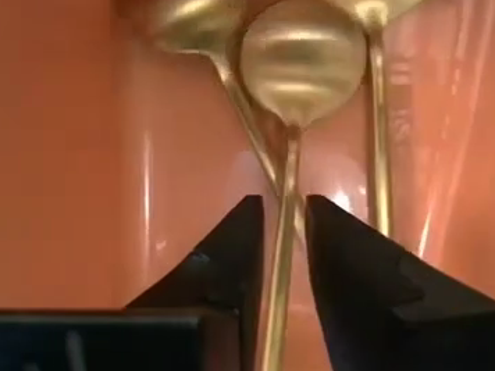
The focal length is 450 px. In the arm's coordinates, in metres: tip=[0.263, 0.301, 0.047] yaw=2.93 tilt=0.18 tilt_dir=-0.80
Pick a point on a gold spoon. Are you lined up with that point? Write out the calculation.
Gold spoon: at (301, 60)
Where the gripper would land: (296, 165)
Error right in the image ≈ 0.001 m
Error up in the image ≈ 0.035 m
Image right, in the arm's axes = (cos(yaw), sin(yaw)) = (cos(2.93), sin(2.93)) = (-0.978, 0.210)
Image up, in the arm's axes = (-sin(yaw), cos(yaw)) = (-0.210, -0.978)
Move = error right × image right + error up × image up = 0.001 × (-0.978, 0.210) + 0.035 × (-0.210, -0.978) = (-0.008, -0.034) m
Goal = tip + move = (0.263, 0.301) + (-0.008, -0.034) = (0.255, 0.267) m
Distance to move = √((-0.008)² + (-0.034)²) = 0.035 m
Lined up (within 0.02 m)? 0.035 ≥ 0.02, so no
